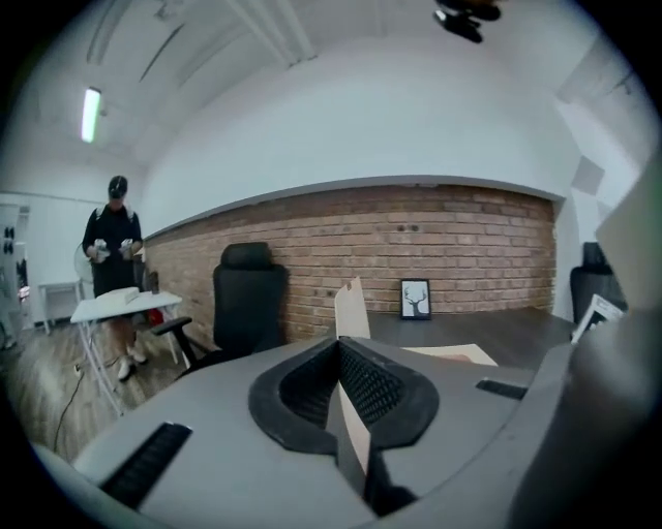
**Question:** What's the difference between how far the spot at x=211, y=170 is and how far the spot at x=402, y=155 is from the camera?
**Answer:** 15.8 inches.

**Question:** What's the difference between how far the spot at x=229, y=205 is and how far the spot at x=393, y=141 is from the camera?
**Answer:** 13.5 inches.

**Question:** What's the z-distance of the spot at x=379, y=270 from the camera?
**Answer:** 31.4 inches.

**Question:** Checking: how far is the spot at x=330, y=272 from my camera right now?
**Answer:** 34.4 inches.

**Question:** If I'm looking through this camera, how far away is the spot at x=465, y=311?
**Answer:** 26.1 inches.

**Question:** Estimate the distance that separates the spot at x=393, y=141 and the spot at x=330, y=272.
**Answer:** 30.1 inches.

